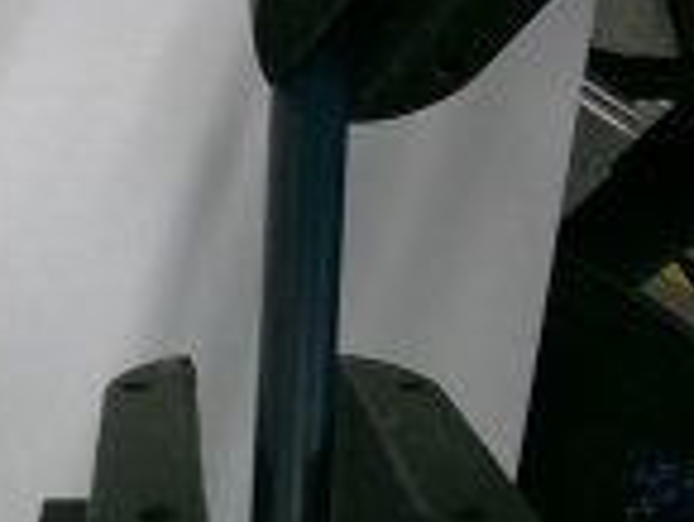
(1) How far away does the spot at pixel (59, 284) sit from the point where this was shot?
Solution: Approximately 6.1 inches
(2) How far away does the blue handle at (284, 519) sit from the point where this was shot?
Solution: Approximately 3.7 inches
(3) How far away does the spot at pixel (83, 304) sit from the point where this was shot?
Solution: Approximately 6.2 inches
